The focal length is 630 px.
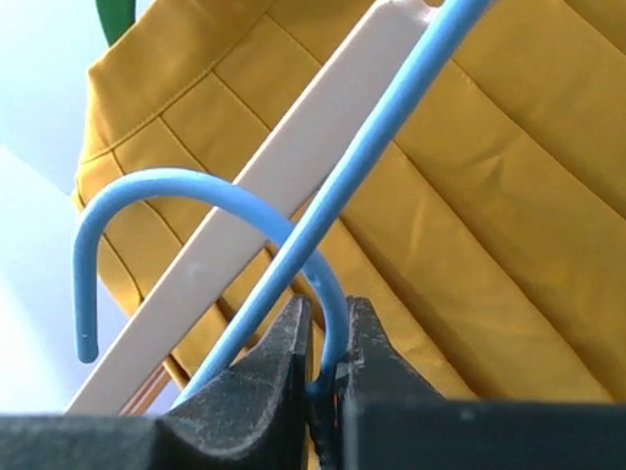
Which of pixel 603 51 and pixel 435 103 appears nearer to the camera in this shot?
pixel 603 51

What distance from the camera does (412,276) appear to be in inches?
13.05

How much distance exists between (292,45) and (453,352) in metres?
0.186

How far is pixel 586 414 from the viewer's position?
0.032 m

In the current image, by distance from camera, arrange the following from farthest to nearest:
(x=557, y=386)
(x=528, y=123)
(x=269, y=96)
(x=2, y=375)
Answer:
1. (x=2, y=375)
2. (x=557, y=386)
3. (x=269, y=96)
4. (x=528, y=123)

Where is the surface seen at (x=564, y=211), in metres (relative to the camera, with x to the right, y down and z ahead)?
(0.122, -0.011, 0.294)

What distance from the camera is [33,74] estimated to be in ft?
2.997

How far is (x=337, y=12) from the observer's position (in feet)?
0.907

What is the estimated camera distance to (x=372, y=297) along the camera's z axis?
0.339 metres

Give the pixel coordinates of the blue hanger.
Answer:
(402, 86)

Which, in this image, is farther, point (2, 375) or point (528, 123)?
point (2, 375)

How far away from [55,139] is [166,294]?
862 millimetres

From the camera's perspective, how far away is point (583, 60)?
25.9 cm

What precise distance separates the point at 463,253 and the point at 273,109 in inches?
4.67

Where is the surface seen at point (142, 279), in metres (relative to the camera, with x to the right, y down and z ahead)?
(-0.105, 0.028, 0.398)

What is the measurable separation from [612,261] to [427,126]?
0.117m

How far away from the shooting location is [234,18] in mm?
286

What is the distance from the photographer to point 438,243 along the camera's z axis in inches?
12.44
